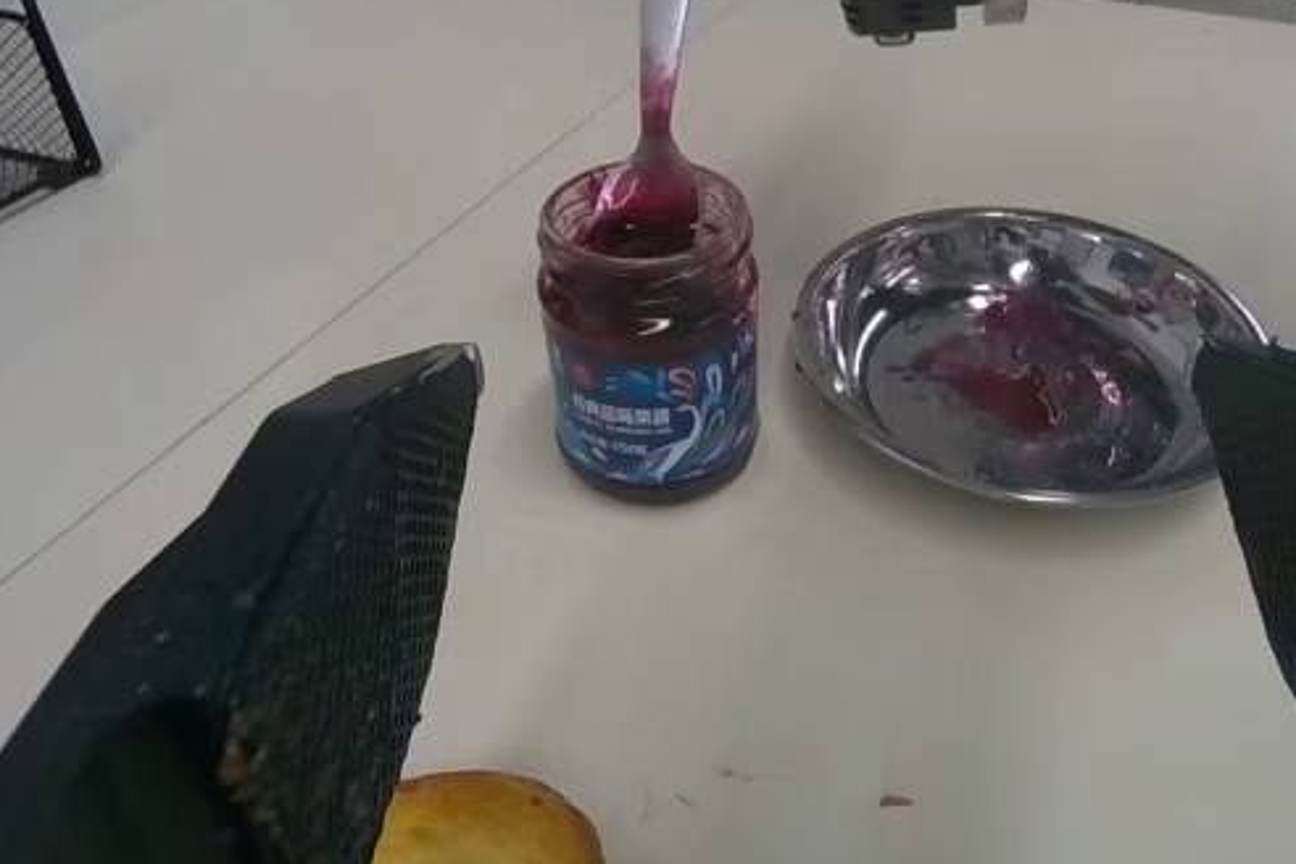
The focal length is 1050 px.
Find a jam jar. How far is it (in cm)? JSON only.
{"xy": [649, 338], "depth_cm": 24.7}
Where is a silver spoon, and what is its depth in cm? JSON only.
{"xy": [662, 67], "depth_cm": 26.2}
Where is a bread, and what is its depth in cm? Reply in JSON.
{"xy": [478, 849], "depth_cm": 18.4}
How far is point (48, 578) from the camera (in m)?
0.26
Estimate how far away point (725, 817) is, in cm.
21.0
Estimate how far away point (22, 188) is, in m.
0.41
